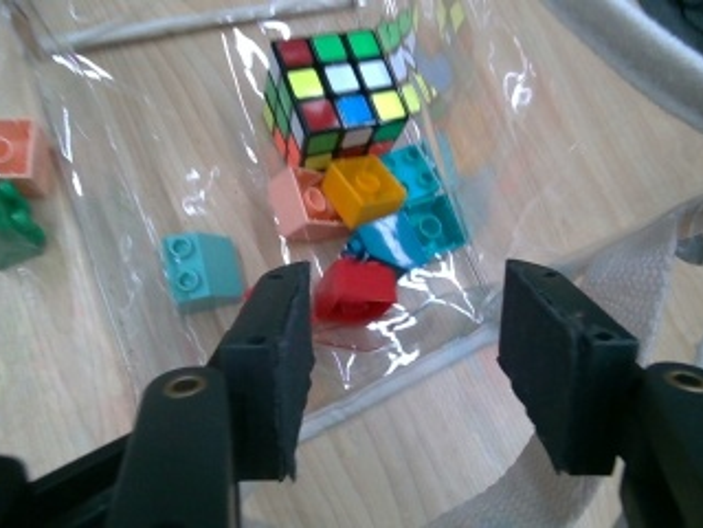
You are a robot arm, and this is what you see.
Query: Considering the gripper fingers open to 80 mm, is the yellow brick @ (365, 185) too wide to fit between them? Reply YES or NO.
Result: NO
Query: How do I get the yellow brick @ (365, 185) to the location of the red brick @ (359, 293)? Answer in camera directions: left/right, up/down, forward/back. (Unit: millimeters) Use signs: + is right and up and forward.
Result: (-3, -54, -16)
